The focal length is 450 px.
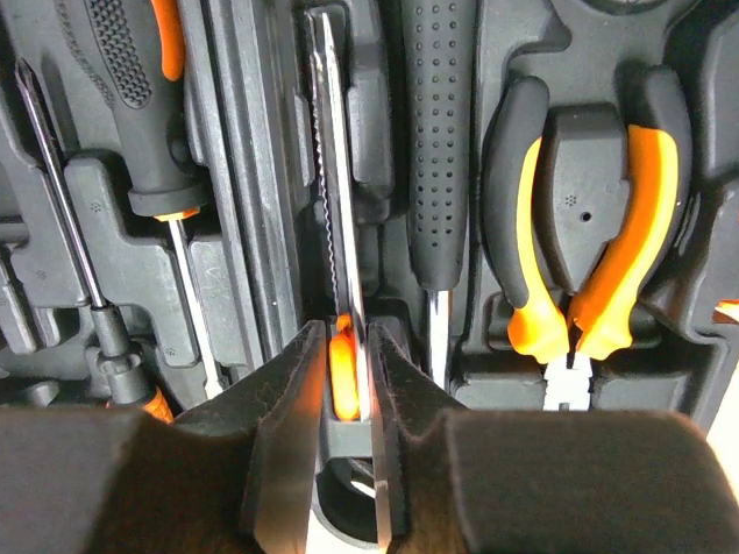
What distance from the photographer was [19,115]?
0.14 metres

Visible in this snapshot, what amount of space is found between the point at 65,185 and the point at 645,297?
193 millimetres

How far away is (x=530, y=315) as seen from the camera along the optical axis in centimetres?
15.2

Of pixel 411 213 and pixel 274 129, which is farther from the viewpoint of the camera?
pixel 411 213

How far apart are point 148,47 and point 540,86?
10.8 cm

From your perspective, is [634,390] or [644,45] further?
[634,390]

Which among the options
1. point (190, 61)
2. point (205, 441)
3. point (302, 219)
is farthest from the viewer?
point (302, 219)

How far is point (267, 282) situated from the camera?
148 millimetres

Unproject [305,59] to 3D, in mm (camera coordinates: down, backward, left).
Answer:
(-61, -126, 18)

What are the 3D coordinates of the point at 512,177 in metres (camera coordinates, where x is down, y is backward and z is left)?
(-0.029, -0.132, -0.042)

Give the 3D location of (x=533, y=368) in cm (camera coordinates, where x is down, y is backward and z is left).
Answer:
(3.3, -16.5, -6.0)

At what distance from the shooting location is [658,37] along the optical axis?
0.13 m

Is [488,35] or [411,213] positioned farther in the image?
[411,213]

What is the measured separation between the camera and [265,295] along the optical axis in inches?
5.90

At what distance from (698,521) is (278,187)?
0.12 meters

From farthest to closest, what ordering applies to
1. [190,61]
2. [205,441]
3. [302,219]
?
1. [302,219]
2. [190,61]
3. [205,441]

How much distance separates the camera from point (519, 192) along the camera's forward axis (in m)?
0.13

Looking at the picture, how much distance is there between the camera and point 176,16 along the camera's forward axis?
121 millimetres

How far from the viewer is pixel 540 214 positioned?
0.483 ft

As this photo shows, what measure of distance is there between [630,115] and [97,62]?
152mm

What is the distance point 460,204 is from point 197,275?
91 mm

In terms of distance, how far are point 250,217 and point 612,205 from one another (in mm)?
112

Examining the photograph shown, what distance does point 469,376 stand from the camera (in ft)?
0.54
